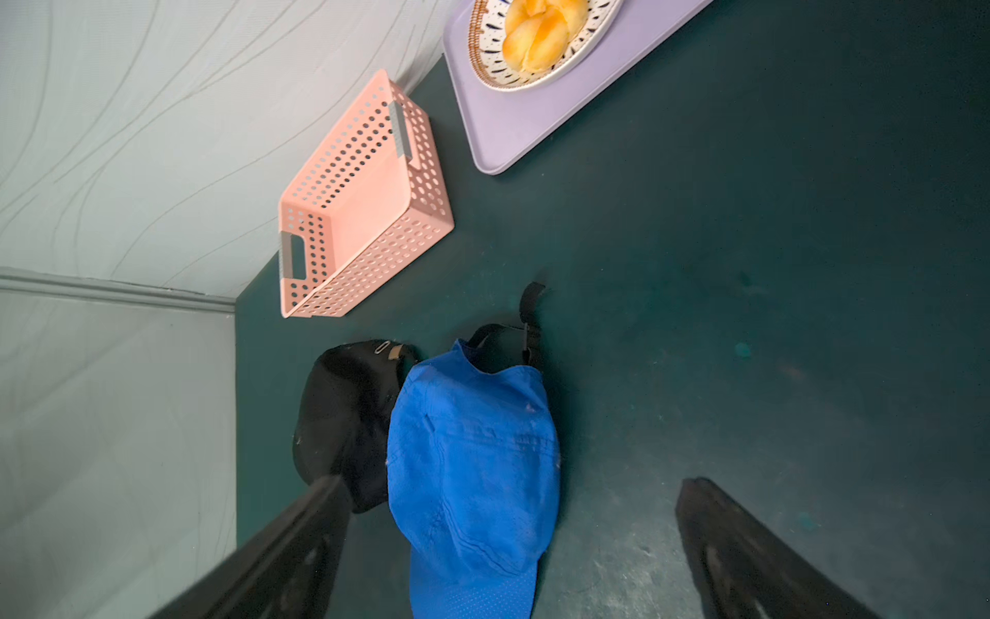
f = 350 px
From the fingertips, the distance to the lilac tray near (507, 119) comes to 15.8 in.
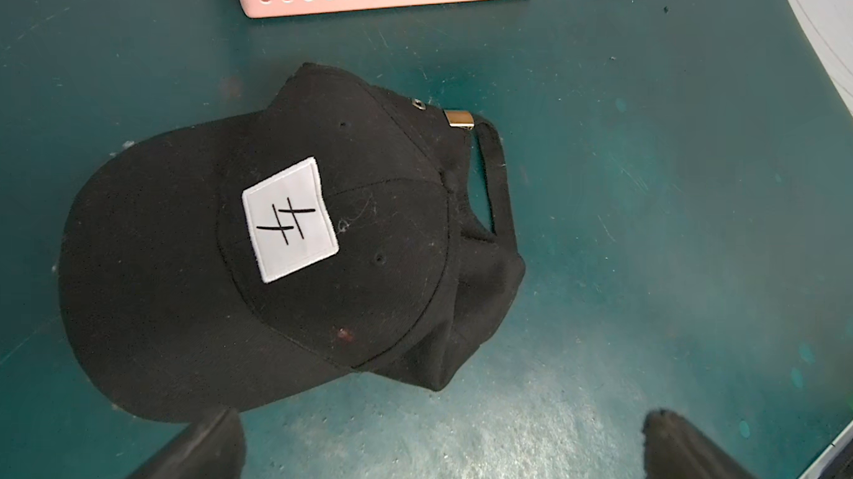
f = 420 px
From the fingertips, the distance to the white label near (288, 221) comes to 5.7 in.
